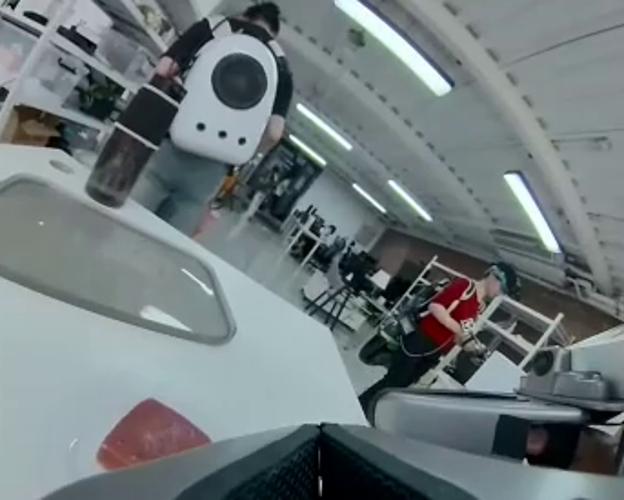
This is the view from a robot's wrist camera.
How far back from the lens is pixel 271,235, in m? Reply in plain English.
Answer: The camera is 4.82 m from pixel 271,235.
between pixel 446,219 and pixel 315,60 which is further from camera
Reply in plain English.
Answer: pixel 446,219
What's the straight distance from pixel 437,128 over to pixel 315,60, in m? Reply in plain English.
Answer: About 1.81 m apart.
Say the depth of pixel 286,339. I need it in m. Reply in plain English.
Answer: 0.48 m or so.
